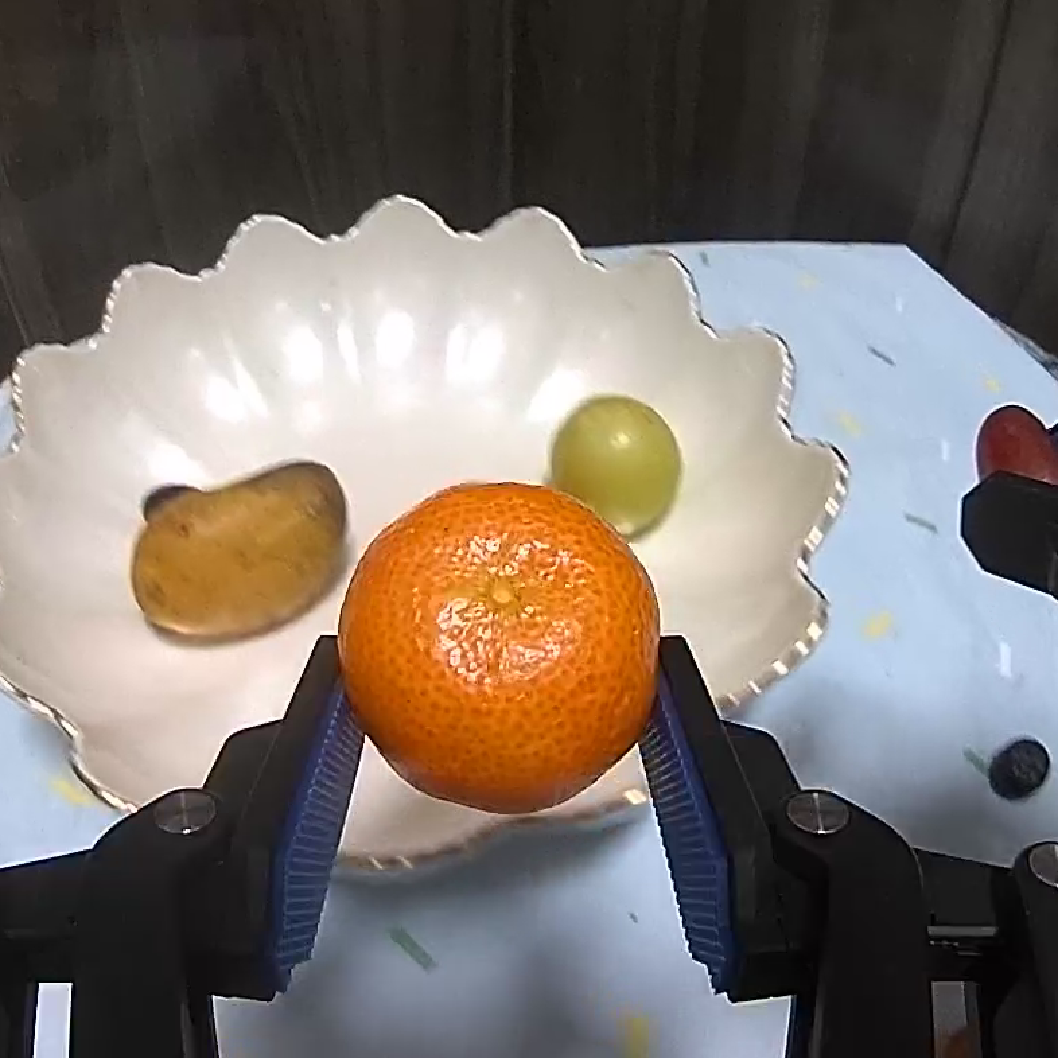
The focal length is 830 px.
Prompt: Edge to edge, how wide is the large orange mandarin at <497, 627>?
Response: Around 4.0 cm.

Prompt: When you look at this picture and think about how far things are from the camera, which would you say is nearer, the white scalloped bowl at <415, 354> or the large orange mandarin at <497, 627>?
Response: The large orange mandarin.

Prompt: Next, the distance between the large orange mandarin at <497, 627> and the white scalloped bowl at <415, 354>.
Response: Around 27.1 cm.

